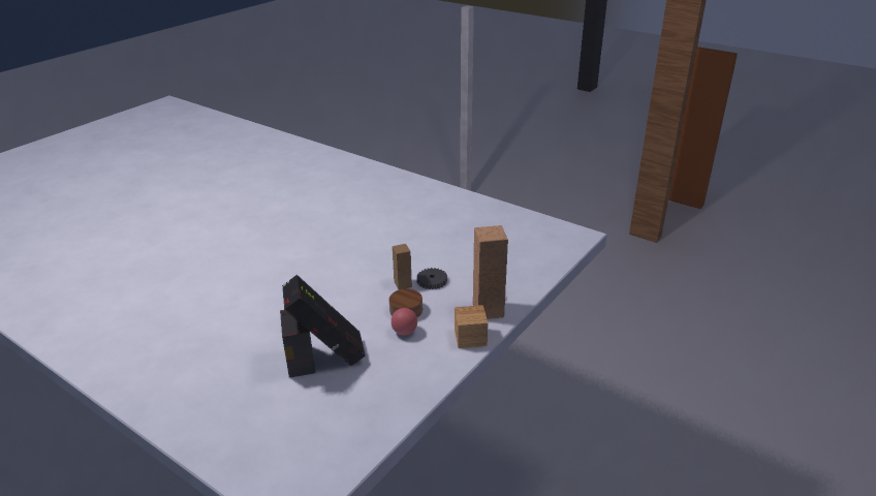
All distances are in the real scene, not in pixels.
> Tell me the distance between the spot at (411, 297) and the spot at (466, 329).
0.124 m
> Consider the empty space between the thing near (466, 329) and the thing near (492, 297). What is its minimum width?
0.018 m
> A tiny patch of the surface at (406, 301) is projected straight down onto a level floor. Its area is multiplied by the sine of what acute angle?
90 deg
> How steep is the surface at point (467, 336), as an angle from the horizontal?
90 deg
